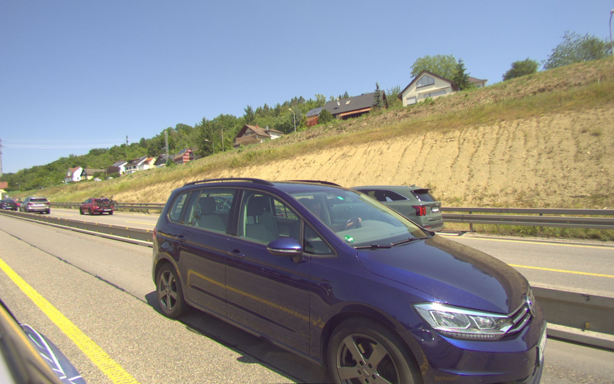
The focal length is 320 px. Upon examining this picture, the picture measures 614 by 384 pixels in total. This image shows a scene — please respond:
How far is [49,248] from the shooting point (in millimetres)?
9569

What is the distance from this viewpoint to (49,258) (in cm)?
787

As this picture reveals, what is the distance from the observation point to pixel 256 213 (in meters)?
4.56

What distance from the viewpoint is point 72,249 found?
930 cm

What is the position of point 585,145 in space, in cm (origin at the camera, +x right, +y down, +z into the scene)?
(1337, -209, 1504)

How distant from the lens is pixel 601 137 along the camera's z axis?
596 inches

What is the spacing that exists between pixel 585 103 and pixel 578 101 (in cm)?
39

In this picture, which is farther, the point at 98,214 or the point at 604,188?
the point at 98,214

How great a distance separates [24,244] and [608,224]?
17.6m

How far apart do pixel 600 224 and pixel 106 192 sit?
6071 cm

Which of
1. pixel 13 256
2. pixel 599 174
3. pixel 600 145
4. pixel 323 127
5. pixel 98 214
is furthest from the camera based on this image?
pixel 323 127

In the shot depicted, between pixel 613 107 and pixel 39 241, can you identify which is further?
pixel 613 107

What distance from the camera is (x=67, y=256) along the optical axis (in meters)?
8.02

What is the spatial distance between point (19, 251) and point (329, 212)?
9.71m

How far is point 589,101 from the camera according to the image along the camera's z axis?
58.9ft

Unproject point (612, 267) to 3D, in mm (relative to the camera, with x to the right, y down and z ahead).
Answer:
(5695, 1371, 5861)

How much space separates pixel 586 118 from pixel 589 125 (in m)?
0.96

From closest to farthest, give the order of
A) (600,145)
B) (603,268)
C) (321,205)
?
(321,205), (603,268), (600,145)

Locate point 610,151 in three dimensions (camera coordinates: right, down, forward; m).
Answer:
(13.64, -1.68, 14.13)

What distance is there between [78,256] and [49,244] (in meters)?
3.51

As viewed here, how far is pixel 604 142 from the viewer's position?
14780mm

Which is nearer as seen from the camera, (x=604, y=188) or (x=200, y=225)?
(x=200, y=225)

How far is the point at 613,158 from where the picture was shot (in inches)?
541
